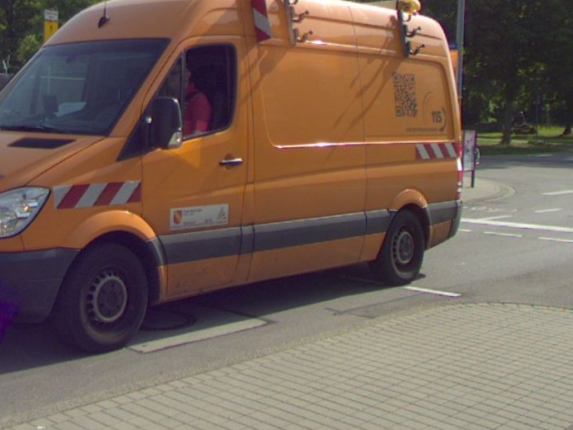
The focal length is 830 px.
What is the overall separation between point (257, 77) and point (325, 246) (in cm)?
155

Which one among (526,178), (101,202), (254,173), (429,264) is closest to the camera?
(101,202)

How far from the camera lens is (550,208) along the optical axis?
51.8 ft

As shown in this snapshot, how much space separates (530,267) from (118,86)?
4659mm

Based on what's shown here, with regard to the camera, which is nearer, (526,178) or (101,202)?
(101,202)

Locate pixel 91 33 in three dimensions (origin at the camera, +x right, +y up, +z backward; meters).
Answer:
(-1.54, 1.39, -6.42)

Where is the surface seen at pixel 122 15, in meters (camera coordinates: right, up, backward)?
(-1.22, 1.44, -6.06)

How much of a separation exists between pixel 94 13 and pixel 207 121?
1.46 meters

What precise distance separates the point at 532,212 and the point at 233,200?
10.1 m

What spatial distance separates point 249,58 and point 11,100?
6.50ft

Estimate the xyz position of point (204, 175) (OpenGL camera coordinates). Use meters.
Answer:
(-0.58, 0.27, -6.00)

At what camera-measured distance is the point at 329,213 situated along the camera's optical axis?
7237 millimetres

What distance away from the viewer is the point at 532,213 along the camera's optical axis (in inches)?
589

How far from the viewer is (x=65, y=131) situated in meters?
5.43

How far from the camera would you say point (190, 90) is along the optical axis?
6.45 m

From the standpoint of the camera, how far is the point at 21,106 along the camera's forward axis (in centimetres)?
646

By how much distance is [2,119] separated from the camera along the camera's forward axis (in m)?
6.41

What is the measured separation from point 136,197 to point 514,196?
13.8m

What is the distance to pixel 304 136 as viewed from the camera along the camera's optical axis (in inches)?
272

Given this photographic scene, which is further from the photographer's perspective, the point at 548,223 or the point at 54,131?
the point at 548,223

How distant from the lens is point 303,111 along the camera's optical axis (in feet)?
22.6

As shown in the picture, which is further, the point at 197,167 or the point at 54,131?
the point at 197,167

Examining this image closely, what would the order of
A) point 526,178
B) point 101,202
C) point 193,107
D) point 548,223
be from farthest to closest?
point 526,178
point 548,223
point 193,107
point 101,202
